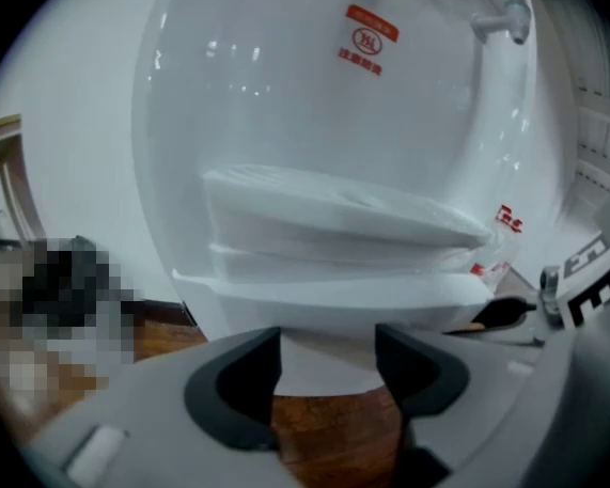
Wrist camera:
Prompt: If I'm looking through this camera, how far away is the point at (196, 250), in inches? Digits only.
Response: 2.9

Prompt: Give me the depth of the point at (441, 163). In inches, please. Digits only.
Response: 3.8

Prompt: Along the viewing direction, how far away is the point at (299, 129), in inches? Digits only.
Response: 2.9

Prompt: How far is the point at (377, 121) away from the point at (196, 250), in inches? Digits only.
Response: 4.9

Prompt: What's the camera depth reading for the point at (261, 123), in inches? Digits only.
Response: 2.5

Prompt: What is the distance between the camera and the point at (183, 264), in inches? Digits only.
Response: 3.1

Prompt: Estimate, in the real 3D scene, the distance from the point at (183, 264) to the point at (299, 129). In inches, please. Digits only.
Response: 3.8

Prompt: I'd like to know the distance between the point at (282, 104) and the point at (261, 123). In inches, please. Digits only.
Response: 0.6

